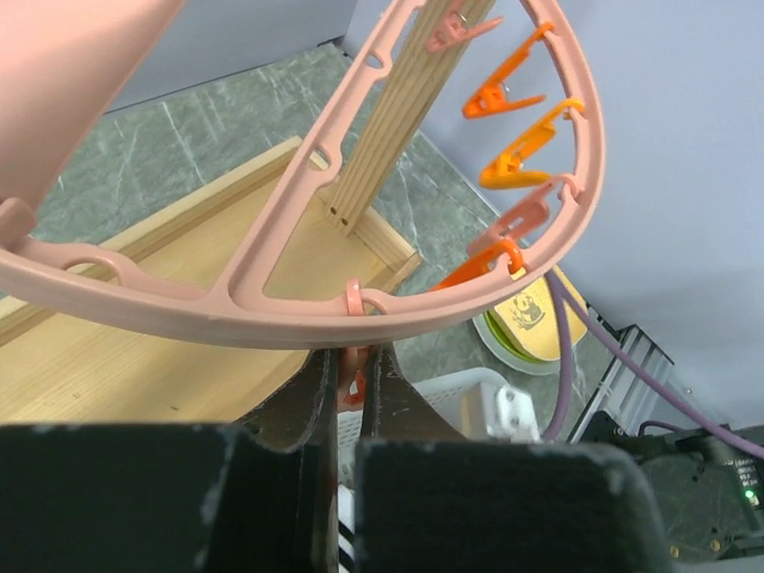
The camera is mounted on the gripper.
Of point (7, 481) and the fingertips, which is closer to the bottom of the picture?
point (7, 481)
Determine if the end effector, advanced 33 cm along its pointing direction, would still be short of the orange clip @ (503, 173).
nope
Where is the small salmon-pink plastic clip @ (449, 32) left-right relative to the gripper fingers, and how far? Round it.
right 6 cm
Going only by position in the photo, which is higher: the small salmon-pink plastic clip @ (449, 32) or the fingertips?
the small salmon-pink plastic clip @ (449, 32)
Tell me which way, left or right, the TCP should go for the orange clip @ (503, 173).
right
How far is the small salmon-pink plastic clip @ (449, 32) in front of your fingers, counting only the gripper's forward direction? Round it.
~31 cm
